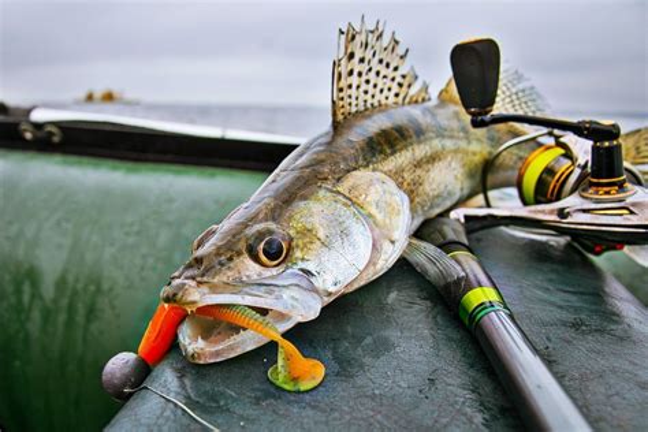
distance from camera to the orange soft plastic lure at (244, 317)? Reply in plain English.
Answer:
Roughly 32.8 centimeters from the viewpoint.
